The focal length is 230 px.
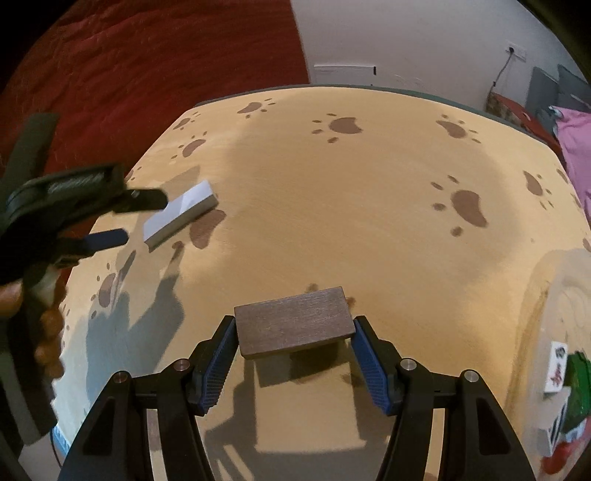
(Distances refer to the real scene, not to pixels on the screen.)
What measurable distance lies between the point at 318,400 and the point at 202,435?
3.64 inches

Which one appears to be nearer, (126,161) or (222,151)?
(222,151)

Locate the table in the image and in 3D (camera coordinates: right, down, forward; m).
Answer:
(332,204), at (0.030, -0.047, 0.184)

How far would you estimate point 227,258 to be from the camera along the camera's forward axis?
182mm

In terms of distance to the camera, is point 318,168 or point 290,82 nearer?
point 318,168

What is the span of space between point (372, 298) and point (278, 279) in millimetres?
68

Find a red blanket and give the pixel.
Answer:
(148, 56)

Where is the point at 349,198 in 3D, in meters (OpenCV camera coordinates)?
(0.044, -0.052, 0.183)

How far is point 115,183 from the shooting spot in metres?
0.093

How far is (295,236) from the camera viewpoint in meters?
0.177

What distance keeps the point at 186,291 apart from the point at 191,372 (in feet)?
0.386

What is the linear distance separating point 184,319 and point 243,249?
7.6cm

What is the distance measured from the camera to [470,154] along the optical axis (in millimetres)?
184

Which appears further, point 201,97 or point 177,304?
point 201,97

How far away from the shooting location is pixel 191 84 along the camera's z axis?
40.1cm

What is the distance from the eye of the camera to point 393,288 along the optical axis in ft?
0.473

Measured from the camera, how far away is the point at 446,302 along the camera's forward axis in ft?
0.430

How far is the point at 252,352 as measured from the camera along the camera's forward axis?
10.5 centimetres

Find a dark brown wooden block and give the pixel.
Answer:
[294,324]

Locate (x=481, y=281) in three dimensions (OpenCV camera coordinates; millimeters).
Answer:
(139, 15, 129)
